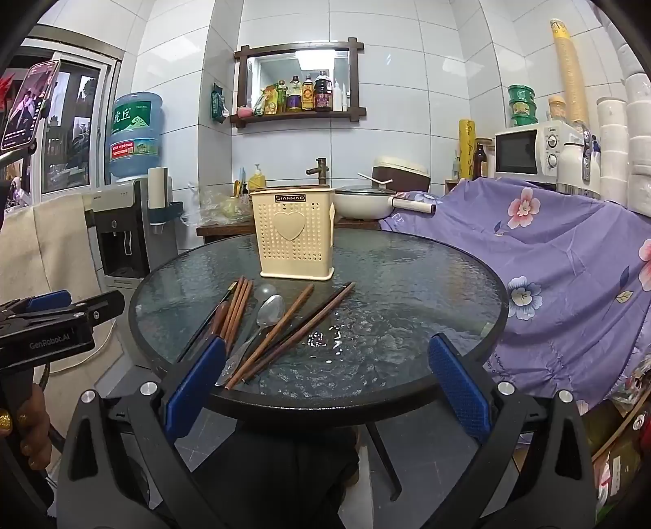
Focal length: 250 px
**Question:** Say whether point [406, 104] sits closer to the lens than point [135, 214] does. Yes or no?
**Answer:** no

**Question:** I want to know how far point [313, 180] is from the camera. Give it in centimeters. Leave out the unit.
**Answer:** 139.6

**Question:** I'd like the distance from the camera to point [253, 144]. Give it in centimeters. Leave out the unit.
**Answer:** 132.8

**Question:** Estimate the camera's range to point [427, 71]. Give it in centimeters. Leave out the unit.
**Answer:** 112.5

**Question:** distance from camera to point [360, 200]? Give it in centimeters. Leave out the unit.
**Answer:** 98.1

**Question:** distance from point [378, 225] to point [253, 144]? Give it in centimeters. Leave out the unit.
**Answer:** 90.1

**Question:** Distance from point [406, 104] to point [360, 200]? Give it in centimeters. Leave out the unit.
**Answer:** 80.9

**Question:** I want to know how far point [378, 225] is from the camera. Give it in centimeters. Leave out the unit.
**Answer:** 101.5

